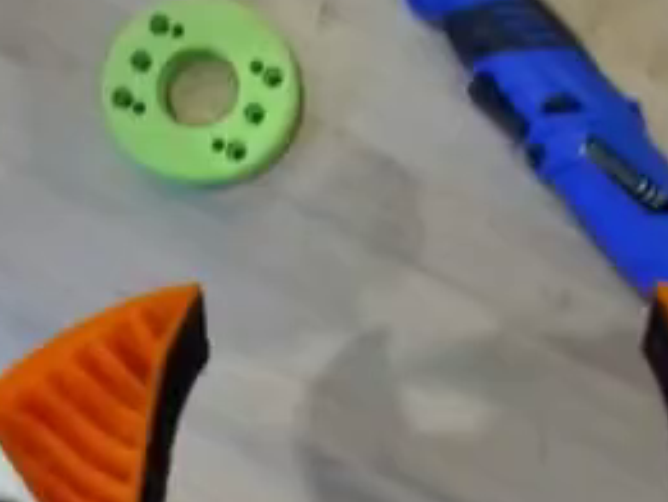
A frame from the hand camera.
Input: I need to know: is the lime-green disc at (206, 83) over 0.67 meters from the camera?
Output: no
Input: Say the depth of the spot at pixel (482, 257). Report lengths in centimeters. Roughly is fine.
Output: approximately 44 centimeters
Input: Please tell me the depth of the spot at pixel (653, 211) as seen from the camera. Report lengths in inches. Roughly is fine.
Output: approximately 16 inches
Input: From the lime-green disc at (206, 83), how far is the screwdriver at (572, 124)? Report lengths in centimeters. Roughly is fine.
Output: approximately 17 centimeters
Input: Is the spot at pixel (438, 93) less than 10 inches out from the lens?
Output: no
